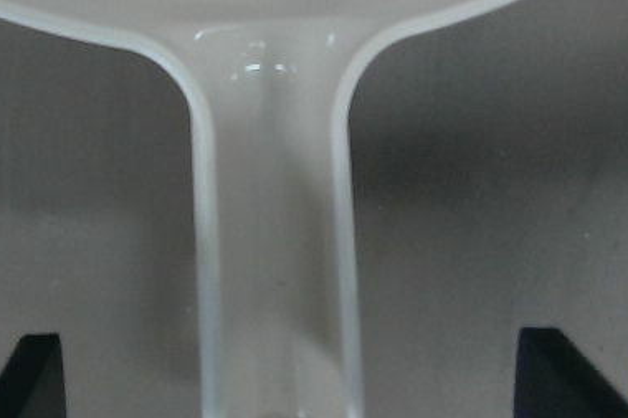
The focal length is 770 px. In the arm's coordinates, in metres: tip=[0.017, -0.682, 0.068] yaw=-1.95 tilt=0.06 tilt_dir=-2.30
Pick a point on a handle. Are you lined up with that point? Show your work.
Handle: pixel (273, 187)
Where the gripper would land: (288, 344)
Offset right in the image ≈ -0.003 m
Offset up in the image ≈ 0.032 m
Image right, in the arm's axes = (cos(yaw), sin(yaw)) = (cos(-1.95), sin(-1.95)) = (-0.370, -0.929)
Image up, in the arm's axes = (-sin(yaw), cos(yaw)) = (0.929, -0.370)
Move = offset right · image right + offset up · image up = -0.003 · (-0.370, -0.929) + 0.032 · (0.929, -0.370) = (0.031, -0.009) m
Target = tip + move = (0.017, -0.682) + (0.031, -0.009) = (0.048, -0.691) m
Length of the move = √(0.031² + (-0.009)²) = 0.032 m
Lined up (within 0.02 m)? 0.032 ≥ 0.02, so no
